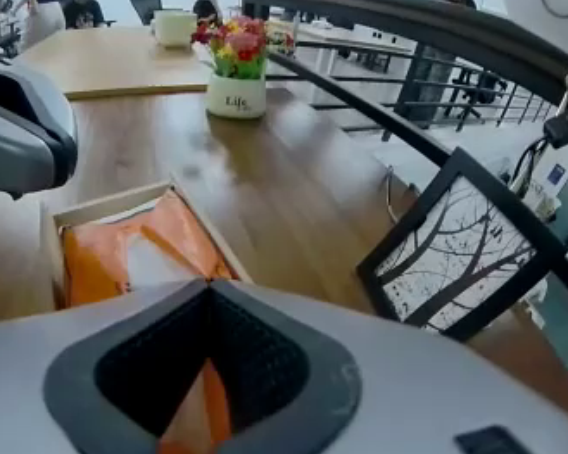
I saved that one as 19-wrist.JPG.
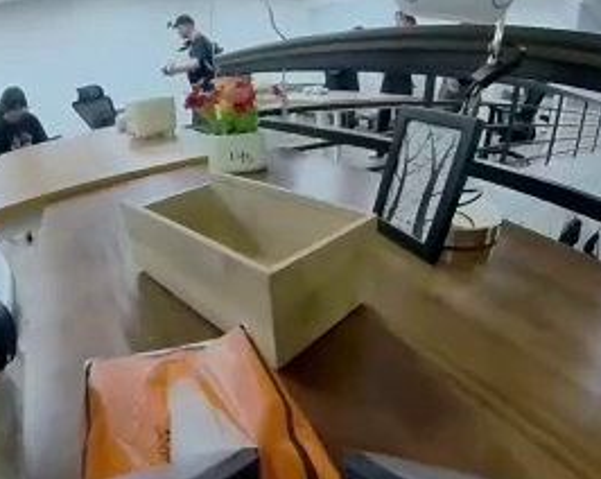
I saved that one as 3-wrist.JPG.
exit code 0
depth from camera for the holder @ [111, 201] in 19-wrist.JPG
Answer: Depth: 18.9 centimetres.
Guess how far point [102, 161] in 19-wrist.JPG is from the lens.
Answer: About 30.5 centimetres.
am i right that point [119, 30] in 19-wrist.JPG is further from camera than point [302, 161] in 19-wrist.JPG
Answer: Yes
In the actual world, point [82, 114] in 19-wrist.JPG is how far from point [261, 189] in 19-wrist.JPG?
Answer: Looks like 38.8 centimetres.
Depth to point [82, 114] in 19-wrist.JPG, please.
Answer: The camera is 36.8 centimetres from point [82, 114] in 19-wrist.JPG.
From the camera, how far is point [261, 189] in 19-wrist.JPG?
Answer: About 34.7 centimetres from the camera.
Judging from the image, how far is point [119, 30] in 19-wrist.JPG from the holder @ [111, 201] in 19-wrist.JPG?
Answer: 141.4 centimetres or so.
